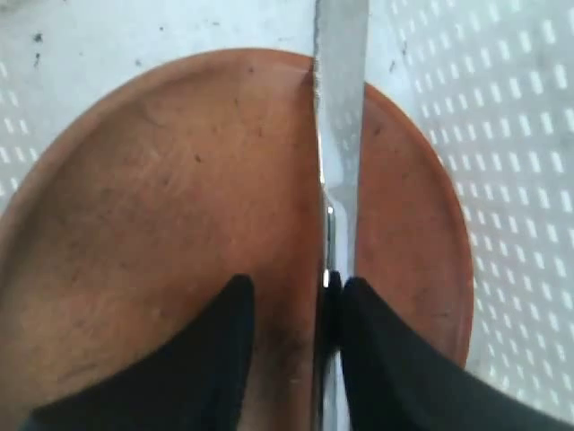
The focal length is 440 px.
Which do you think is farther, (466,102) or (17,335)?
(466,102)

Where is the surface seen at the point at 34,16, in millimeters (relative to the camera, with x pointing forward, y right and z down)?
(142, -80, -58)

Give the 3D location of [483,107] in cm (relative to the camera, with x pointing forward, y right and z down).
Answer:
(12.3, 5.5, -2.5)

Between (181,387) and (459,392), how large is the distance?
0.041 m

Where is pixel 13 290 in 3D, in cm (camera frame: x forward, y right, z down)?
(9.5, -5.8, 2.0)

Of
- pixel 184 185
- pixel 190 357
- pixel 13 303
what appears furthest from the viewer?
pixel 184 185

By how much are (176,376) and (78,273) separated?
1.90 inches

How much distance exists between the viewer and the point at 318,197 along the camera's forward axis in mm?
132

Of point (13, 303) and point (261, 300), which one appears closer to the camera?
point (13, 303)

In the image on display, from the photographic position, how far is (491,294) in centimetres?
15.3

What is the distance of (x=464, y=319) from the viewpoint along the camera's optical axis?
0.500 ft

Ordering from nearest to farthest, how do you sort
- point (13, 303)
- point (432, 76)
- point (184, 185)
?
point (13, 303) → point (184, 185) → point (432, 76)

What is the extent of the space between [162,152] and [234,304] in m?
0.043

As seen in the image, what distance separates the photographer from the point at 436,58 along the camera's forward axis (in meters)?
0.137

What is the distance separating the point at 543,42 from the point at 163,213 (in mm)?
96

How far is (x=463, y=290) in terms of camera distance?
0.152 meters

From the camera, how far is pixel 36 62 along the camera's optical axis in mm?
142

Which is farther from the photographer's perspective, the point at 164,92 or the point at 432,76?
the point at 432,76

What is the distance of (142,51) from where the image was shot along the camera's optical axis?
14.9 centimetres

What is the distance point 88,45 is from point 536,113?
13.4cm

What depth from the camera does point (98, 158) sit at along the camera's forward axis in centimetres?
10.4

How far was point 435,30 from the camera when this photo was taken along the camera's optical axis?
0.436ft
